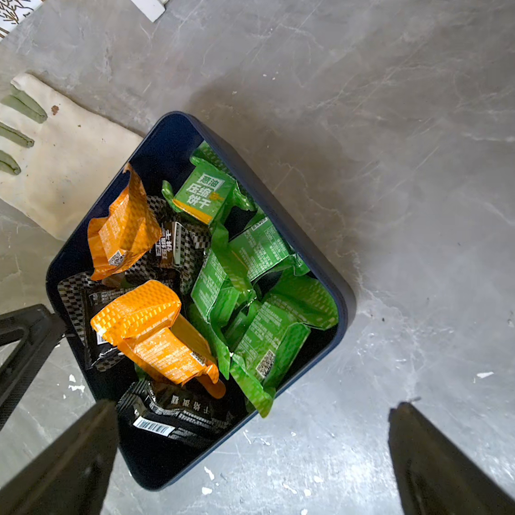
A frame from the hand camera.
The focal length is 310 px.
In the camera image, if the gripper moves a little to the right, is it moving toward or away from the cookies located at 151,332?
Away from
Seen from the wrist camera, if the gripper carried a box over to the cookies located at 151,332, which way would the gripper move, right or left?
Left
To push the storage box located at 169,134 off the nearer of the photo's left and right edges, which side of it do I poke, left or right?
Right
